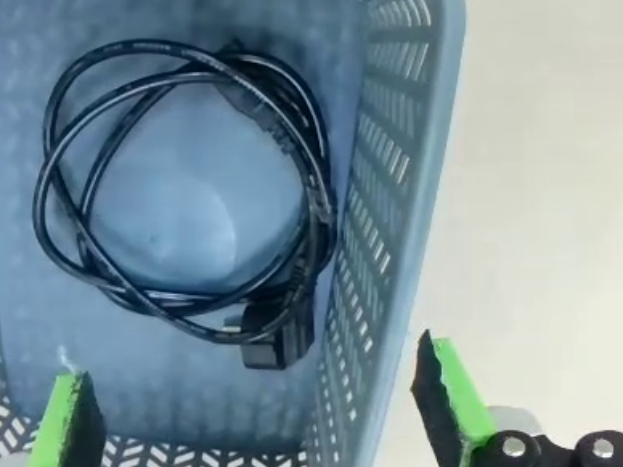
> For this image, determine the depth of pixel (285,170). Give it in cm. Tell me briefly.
30.0 cm or so.
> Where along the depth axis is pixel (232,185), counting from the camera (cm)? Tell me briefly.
30.2 cm from the camera.
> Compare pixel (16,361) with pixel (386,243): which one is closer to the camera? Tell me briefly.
Looks like pixel (386,243).
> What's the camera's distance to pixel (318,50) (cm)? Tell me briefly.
27.8 cm or so.
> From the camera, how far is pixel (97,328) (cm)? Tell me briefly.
33.0 cm, roughly.
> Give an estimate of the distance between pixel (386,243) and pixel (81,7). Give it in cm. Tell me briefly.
Looks like 19.3 cm.
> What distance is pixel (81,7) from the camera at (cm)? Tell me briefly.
Roughly 26.4 cm from the viewpoint.
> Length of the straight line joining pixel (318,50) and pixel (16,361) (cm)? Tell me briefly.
~26.6 cm
